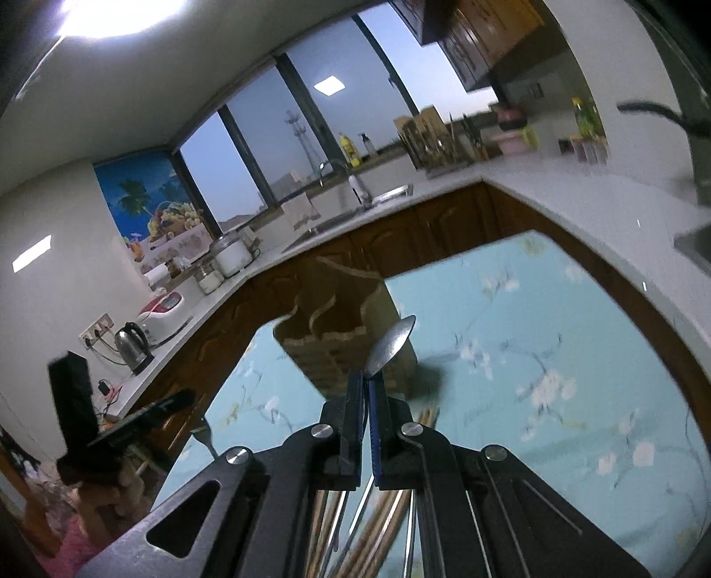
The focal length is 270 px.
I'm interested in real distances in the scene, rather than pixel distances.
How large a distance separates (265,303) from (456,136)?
1.57 meters

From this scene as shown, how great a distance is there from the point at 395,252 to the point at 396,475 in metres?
1.33

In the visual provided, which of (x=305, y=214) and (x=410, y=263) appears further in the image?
(x=305, y=214)

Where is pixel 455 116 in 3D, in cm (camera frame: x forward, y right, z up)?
(146.3, 64.4, 128.8)

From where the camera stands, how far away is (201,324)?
1201 mm

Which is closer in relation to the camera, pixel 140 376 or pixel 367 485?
pixel 367 485

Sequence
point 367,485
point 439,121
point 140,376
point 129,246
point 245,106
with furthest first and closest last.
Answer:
point 245,106, point 129,246, point 439,121, point 140,376, point 367,485

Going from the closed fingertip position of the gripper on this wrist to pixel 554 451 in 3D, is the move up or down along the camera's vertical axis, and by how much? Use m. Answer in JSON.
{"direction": "down", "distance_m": 0.096}

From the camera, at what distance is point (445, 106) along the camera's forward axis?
56.63 inches

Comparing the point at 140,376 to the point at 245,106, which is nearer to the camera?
the point at 140,376

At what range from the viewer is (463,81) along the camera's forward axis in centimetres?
121.7

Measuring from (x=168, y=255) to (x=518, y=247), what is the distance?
2248 millimetres

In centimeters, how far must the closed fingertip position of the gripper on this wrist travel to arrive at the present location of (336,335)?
17.5

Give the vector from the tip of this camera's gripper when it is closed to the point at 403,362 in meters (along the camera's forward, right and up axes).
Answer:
(0.197, 0.050, -0.033)

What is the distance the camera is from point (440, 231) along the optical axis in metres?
1.24

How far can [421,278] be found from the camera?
57.4cm

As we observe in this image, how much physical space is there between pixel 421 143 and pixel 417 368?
142.2cm

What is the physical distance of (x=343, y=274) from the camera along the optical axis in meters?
0.33

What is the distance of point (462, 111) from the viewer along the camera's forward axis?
4.690 ft

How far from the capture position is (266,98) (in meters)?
1.62

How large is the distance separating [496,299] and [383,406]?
1.228ft

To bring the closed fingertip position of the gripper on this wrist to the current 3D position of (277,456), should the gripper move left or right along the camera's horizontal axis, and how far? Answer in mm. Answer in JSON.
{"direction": "left", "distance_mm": 26}

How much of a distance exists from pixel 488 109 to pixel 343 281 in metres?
1.89

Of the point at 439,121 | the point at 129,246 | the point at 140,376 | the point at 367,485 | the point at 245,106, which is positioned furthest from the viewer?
the point at 245,106

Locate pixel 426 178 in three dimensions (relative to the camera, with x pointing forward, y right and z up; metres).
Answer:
(1.552, 0.407, 0.794)

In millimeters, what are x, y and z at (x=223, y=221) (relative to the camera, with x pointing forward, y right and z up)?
(2222, -1271, 771)

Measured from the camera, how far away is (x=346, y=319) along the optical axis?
0.35 m
